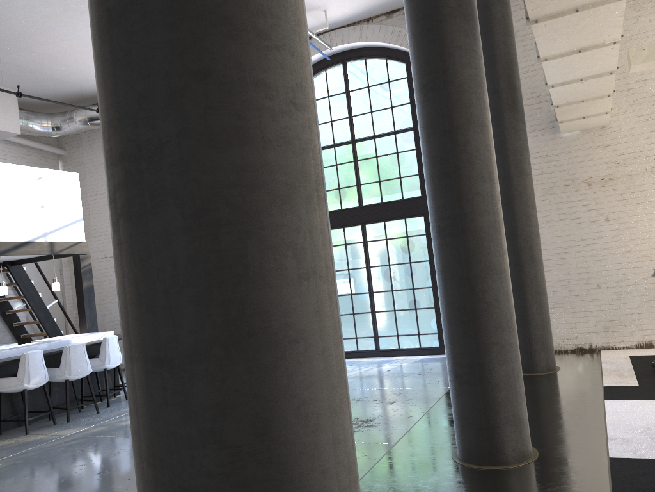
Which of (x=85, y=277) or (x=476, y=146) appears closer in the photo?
(x=476, y=146)

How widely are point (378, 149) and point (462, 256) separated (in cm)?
564

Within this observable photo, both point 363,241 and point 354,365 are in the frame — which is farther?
point 363,241

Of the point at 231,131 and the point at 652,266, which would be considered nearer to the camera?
the point at 231,131

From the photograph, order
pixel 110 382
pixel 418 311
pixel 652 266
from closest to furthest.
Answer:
pixel 652 266
pixel 110 382
pixel 418 311

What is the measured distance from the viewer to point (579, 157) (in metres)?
7.77

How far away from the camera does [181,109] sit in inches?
45.8

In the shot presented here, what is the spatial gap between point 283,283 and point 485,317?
301 cm

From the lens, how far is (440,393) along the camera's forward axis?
6.27 meters

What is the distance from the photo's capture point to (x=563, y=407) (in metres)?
5.19

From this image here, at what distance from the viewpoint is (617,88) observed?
7.56 m

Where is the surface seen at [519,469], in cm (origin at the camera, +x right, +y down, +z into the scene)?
(130, 144, 382)

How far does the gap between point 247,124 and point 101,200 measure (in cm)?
1128

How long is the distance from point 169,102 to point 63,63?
9634mm

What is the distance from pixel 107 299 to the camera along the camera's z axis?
453 inches

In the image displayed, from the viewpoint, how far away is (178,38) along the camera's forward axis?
117cm

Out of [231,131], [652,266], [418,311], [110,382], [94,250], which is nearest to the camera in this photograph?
[231,131]

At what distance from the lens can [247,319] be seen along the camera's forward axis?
3.81 ft

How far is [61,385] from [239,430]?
748 centimetres

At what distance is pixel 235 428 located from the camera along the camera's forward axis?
114cm

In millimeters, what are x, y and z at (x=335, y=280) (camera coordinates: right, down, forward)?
(19, 64, 1382)

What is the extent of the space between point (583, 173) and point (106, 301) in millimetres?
9064

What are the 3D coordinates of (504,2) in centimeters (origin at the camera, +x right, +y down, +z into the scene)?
(215, -306, 688)
